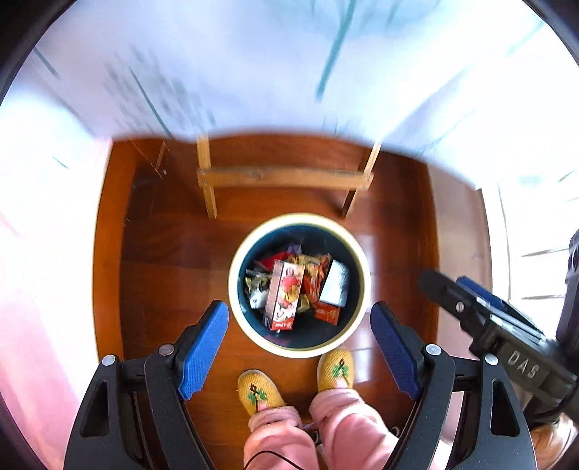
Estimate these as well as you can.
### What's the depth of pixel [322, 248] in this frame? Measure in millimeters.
461 mm, roughly.

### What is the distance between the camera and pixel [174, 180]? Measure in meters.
Depth: 0.563 m.

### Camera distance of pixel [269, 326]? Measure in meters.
That's 0.425 m.

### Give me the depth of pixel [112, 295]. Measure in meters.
Roughly 0.321 m.

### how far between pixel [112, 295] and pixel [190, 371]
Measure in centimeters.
I'd say 41.2 cm.

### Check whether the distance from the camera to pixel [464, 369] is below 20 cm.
Yes

